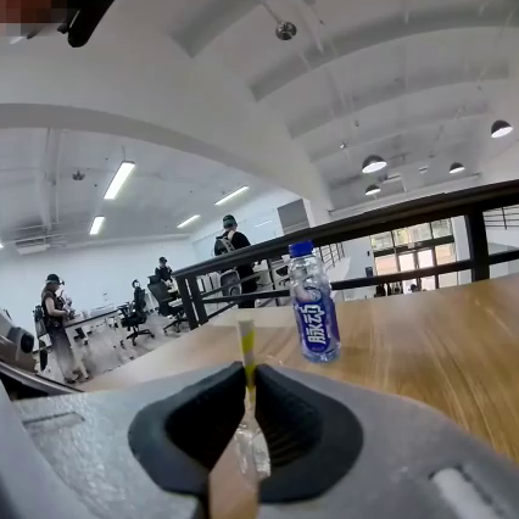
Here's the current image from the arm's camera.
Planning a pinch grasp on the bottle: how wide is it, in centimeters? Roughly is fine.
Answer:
7cm
